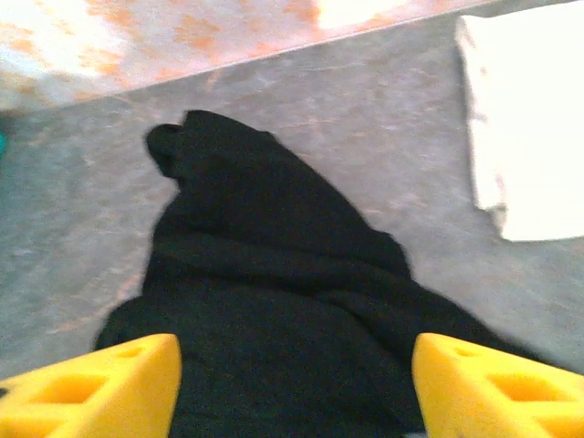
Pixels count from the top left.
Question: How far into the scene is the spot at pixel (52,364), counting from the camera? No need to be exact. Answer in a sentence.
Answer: In this image, the depth of the spot at pixel (52,364) is roughly 38 centimeters.

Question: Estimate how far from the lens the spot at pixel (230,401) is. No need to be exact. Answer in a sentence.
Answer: The spot at pixel (230,401) appears at a camera distance of 30 centimeters.

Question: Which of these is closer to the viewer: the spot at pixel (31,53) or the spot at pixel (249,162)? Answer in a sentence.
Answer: Of the two, the spot at pixel (31,53) and the spot at pixel (249,162), the one nearest the camera is the spot at pixel (249,162).

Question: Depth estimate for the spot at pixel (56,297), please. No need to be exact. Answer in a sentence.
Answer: From the lens, the spot at pixel (56,297) is about 41 centimeters away.

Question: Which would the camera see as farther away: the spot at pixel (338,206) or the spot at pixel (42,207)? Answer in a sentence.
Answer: Measured from the camera, the farther of the spot at pixel (338,206) and the spot at pixel (42,207) is the spot at pixel (42,207).

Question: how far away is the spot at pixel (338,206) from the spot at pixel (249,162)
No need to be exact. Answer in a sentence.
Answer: The distance separating the spot at pixel (249,162) and the spot at pixel (338,206) is roughly 9 centimeters.

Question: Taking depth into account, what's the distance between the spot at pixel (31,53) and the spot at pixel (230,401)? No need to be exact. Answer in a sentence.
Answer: The real-world distance between the spot at pixel (31,53) and the spot at pixel (230,401) is approximately 49 centimeters.

